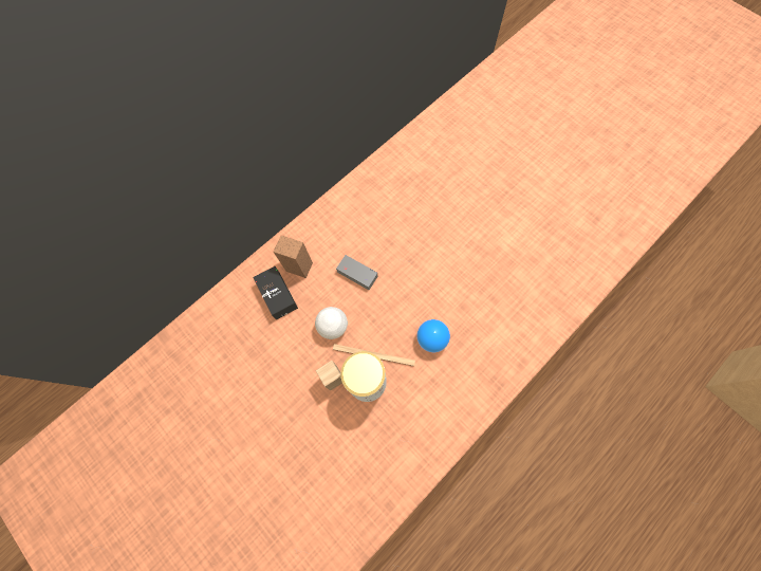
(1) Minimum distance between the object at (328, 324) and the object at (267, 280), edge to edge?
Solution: 4.7 centimeters.
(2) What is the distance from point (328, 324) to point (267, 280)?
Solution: 14.6 centimeters.
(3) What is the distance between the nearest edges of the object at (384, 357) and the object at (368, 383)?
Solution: 1.0 centimeters.
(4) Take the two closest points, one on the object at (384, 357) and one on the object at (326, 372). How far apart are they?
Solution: 2.7 centimeters.
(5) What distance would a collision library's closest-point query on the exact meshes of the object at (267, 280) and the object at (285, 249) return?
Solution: 1.1 centimeters.
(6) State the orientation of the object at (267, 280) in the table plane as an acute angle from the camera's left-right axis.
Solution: 60 degrees.
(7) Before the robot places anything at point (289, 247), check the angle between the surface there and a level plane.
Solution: 0 degrees.
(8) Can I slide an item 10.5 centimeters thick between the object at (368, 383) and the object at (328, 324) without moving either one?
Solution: Nope.
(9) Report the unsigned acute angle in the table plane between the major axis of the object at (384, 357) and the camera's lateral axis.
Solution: 12 degrees.
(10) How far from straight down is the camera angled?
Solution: 19 degrees.
